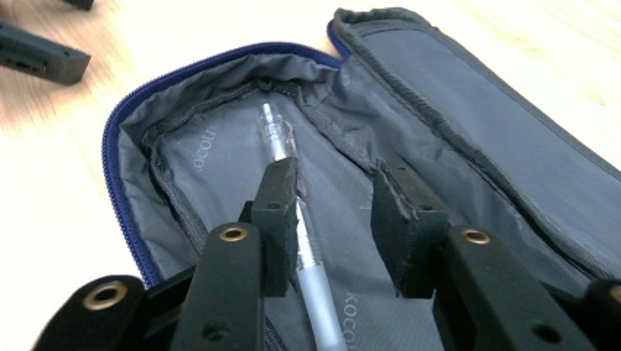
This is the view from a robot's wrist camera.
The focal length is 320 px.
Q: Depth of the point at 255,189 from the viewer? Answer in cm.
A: 16.1 cm
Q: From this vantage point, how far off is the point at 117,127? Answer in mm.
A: 128 mm
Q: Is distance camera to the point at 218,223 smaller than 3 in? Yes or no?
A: no
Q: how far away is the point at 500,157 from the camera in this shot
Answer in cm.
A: 15.0 cm
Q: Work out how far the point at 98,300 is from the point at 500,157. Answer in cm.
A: 16.1 cm
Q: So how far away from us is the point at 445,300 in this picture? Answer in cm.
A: 7.0 cm
